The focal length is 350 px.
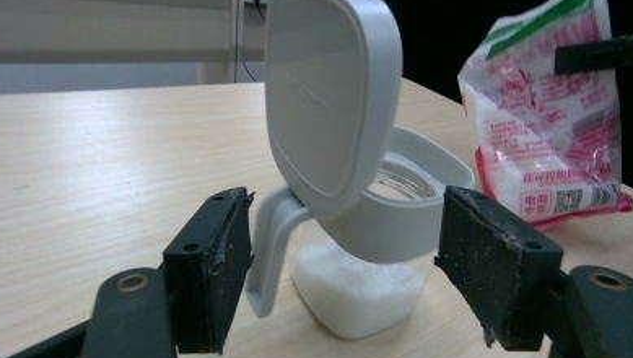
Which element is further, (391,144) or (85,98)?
(85,98)

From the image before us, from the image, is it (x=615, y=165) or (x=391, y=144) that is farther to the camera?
(x=615, y=165)

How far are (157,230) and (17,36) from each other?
4.836 ft

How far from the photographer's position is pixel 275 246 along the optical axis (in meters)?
0.158

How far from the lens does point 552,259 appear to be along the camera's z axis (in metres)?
0.067

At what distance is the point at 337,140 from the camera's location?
0.400 feet

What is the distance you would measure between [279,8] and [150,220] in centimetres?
19.5

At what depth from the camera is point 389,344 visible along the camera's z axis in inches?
8.12

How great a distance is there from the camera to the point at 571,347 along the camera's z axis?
0.202 ft

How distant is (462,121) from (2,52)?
5.091ft

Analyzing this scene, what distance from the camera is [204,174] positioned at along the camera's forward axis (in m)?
0.325

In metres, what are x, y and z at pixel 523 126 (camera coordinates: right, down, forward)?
(0.183, -0.047, 0.311)

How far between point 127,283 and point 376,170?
0.270 ft

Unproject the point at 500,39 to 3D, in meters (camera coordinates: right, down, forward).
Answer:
(0.161, -0.122, 0.309)

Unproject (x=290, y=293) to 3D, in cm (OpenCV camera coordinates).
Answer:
(-1.7, 7.4, 22.7)

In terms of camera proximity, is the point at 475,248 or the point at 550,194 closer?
the point at 475,248

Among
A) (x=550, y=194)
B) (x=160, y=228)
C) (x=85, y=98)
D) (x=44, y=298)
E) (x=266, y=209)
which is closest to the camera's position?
(x=266, y=209)

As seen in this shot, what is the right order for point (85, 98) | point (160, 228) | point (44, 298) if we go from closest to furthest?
1. point (44, 298)
2. point (160, 228)
3. point (85, 98)

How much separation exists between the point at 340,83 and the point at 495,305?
2.98 inches

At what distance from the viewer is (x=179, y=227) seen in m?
0.264

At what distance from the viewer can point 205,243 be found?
0.072 meters

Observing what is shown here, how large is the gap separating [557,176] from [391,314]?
209 mm

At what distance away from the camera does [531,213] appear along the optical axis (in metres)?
0.302
